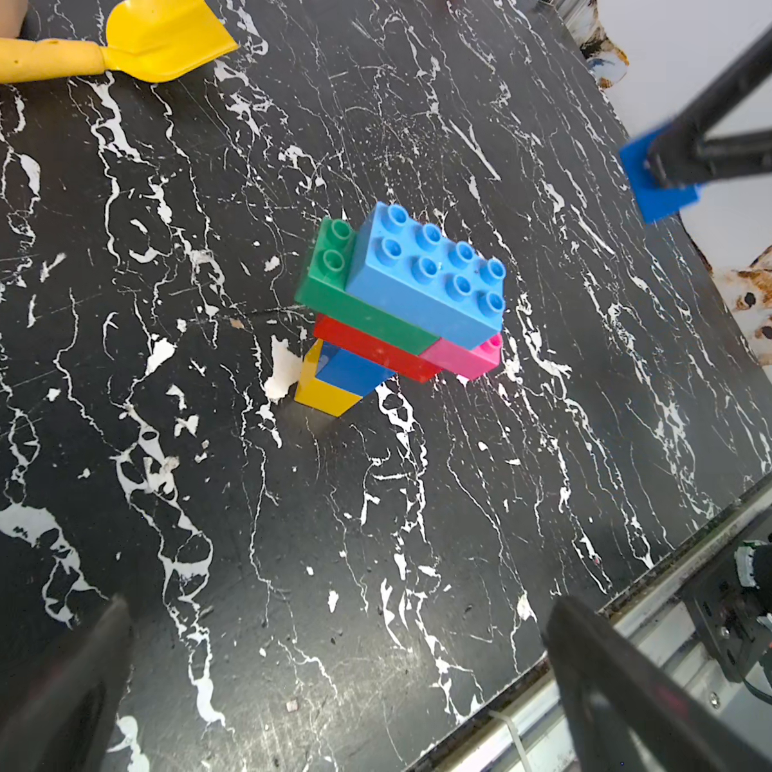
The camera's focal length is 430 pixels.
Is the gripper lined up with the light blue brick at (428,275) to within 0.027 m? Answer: Nope.
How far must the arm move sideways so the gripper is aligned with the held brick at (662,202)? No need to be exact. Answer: Right 0.13 m.
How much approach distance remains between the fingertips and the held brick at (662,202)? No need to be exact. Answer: 0.12 m.
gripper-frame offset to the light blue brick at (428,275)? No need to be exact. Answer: Right 0.03 m, up 0.05 m, forward 0.10 m.
